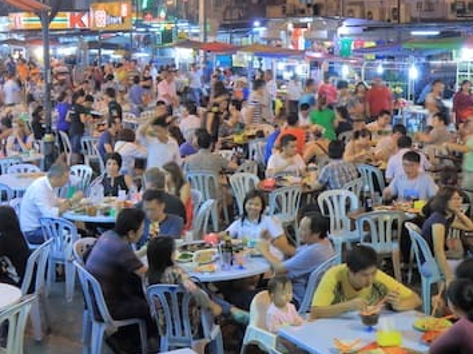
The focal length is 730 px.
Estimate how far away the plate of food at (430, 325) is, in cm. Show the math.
Edges: (413, 325), (452, 322)
True size ≈ 26.2 cm
Size in the image = √((452 − 413)² + (325 − 322)²) = 39 px
Depth = focal length × true size / size in the image = 730 × 26.2 / 39 = 490.4 cm
